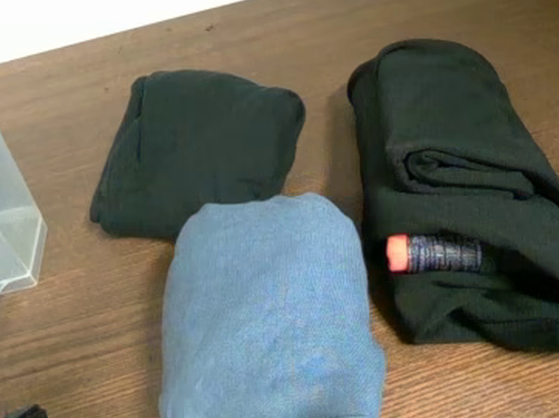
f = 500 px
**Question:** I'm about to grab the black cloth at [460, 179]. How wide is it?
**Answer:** approx. 0.108 m

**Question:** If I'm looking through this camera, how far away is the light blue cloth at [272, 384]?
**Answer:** approx. 0.182 m

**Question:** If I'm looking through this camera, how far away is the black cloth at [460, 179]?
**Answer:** approx. 0.257 m

